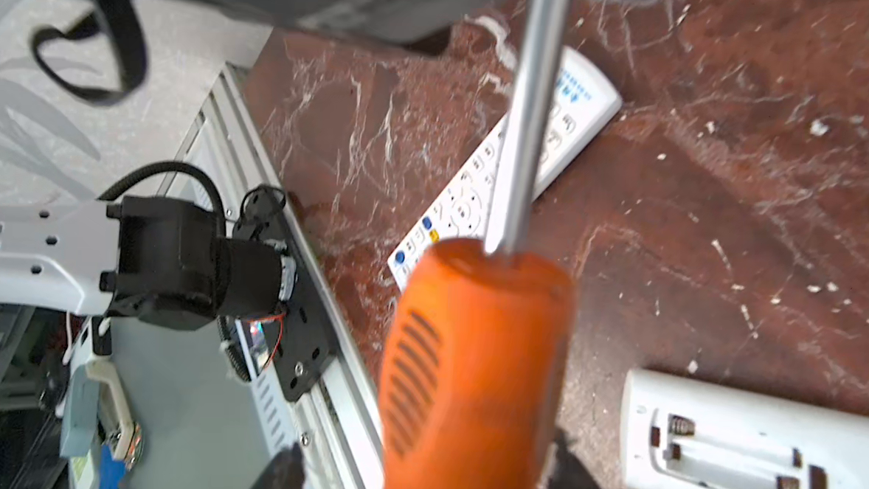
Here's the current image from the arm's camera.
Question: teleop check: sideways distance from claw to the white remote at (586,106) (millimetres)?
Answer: The lateral shift required before the jaws line up with the white remote at (586,106) is 94 mm to the right.

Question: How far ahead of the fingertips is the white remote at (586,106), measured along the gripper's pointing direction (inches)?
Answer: The gripper's remaining advance to be level with the white remote at (586,106) is 8 in.

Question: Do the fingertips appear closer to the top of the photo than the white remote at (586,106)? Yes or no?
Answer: No.

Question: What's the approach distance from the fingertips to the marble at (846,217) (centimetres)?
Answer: Projected onto the approach axis, the distance from the fingertips to the marble at (846,217) comes to 12 cm.

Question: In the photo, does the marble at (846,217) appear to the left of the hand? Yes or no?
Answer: No.

